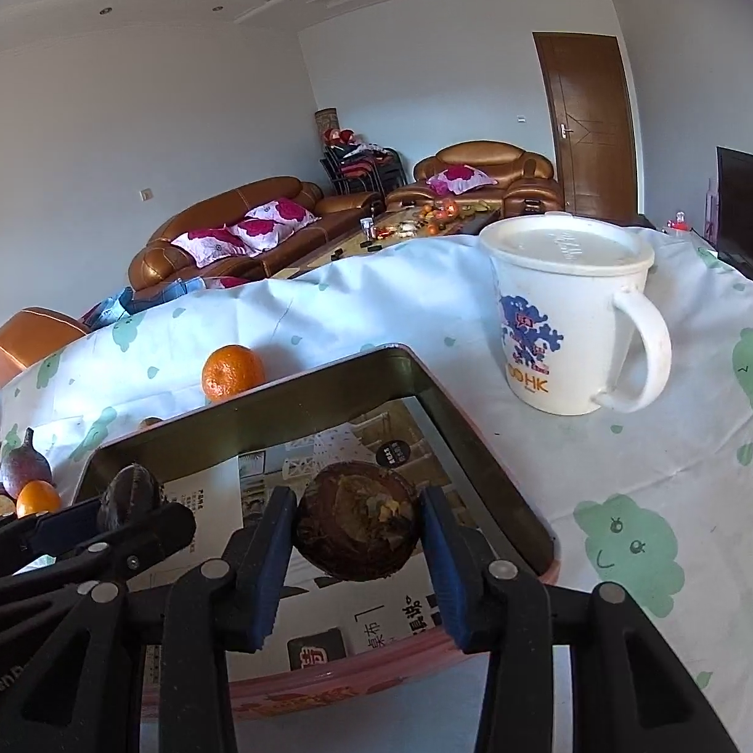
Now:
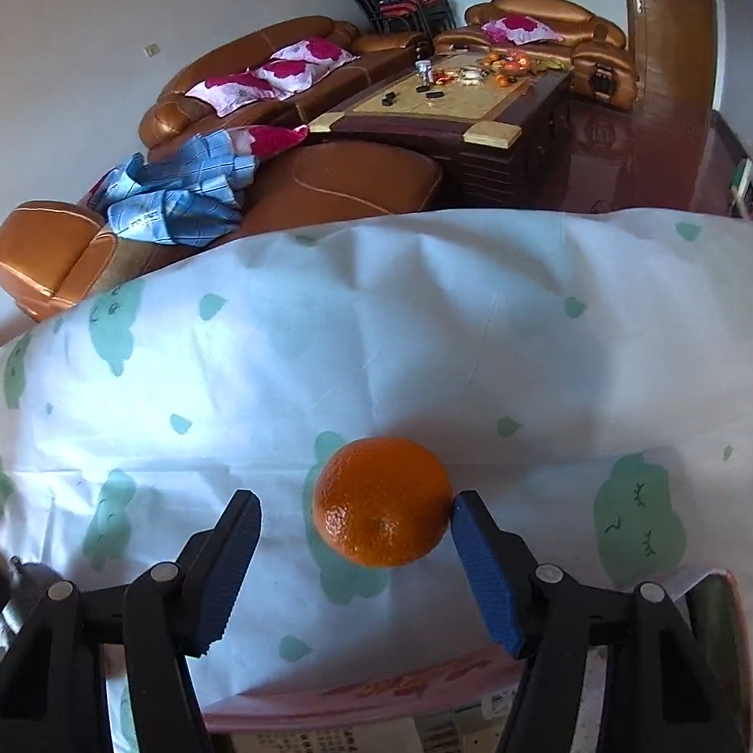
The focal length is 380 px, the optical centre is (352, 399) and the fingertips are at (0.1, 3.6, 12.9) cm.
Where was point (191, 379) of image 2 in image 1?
[163, 347]
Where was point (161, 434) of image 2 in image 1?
[139, 381]
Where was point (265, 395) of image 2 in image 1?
[195, 347]
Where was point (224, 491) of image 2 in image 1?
[167, 402]
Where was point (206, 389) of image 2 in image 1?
[169, 350]
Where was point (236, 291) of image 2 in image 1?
[190, 305]
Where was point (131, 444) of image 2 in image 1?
[119, 391]
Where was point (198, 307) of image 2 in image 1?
[172, 314]
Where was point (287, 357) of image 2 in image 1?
[207, 327]
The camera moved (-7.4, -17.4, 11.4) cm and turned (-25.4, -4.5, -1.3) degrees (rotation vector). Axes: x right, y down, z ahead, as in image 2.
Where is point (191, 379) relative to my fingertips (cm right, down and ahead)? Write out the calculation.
Match in image 1: (163, 347)
Lens distortion: noticeable, but triangulation still works here
With the camera's turn undone = (163, 347) rotated by (25.4, 4.5, 1.3) degrees = (172, 152)
Disparity in y = 152 - 379 = -227 px
Pixels from centre = 152 - 399 = -247 px
Depth = (focal length × move down - pixels from centre × move ahead) / disparity = (380 × (-17.4) - (-247) × 11.4) / (-227) = (-6612 - (-2815.8)) / (-227) = -3796.2 / (-227) = 16.7 cm
Right of the camera ≈ -7.6 cm
Down from the camera ≈ -0.9 cm
From the fingertips = (right, down, depth) - fingertips = (-7.6, -0.9, 16.7) - (0.1, 3.6, 12.9) = (-7.7, -4.5, 3.8) cm
Between the fingers? no
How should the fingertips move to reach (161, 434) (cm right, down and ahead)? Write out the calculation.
Match in image 1: (139, 381)
Lens distortion: noticeable, but triangulation still works here
With the camera's turn undone = (139, 381) rotated by (25.4, 4.5, 1.3) degrees = (155, 196)
Disparity in y = 196 - 434 = -238 px
Pixels from centre = 196 - 399 = -203 px
Depth = (focal length × move down - pixels from centre × move ahead) / disparity = (380 × (-17.4) - (-203) × 11.4) / (-238) = (-6612 - (-2314.2)) / (-238) = -4297.8 / (-238) = 18.1 cm
Right of the camera ≈ -10.1 cm
Down from the camera ≈ 1.9 cm
From the fingertips = (right, down, depth) - fingertips = (-10.1, 1.9, 18.1) - (0.1, 3.6, 12.9) = (-10.2, -1.7, 5.2) cm
Between the fingers? no
